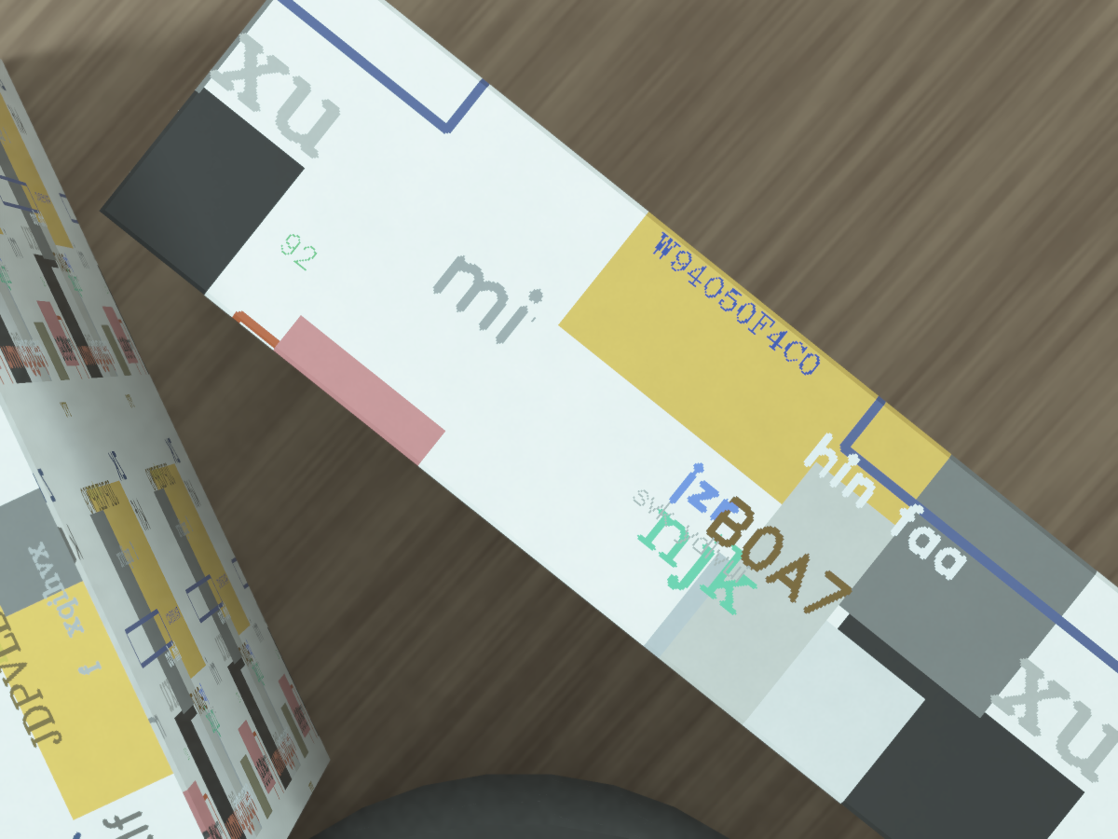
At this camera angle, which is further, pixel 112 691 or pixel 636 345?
pixel 636 345

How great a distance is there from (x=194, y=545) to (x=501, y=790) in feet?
0.283

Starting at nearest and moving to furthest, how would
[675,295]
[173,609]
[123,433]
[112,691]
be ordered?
[112,691], [675,295], [173,609], [123,433]

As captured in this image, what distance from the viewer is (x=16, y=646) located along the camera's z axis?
53.5 cm

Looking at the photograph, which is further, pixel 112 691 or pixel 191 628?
pixel 191 628

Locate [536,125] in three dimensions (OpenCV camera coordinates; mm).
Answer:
(-4, -51, 573)

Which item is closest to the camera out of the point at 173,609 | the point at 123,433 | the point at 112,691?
the point at 112,691

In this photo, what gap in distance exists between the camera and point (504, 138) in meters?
0.572

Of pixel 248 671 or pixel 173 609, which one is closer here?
pixel 173 609

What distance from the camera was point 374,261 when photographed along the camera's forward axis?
57.3cm

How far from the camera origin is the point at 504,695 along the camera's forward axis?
29.00 inches

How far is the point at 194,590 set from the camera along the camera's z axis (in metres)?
0.648

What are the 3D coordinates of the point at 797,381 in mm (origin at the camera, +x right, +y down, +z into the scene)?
(41, -7, 573)

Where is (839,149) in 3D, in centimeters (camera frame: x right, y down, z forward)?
(6.2, -6.0, 73.4)

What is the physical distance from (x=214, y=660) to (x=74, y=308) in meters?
0.083

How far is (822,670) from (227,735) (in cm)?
11.2

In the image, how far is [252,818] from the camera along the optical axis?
0.588 metres

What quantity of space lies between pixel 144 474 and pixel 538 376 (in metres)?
0.115

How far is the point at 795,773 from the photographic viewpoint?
0.737 metres

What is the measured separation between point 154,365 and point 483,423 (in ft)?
0.588

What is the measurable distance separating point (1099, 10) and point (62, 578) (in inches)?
12.01

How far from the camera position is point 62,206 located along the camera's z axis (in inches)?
28.35

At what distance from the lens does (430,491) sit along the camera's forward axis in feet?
2.413
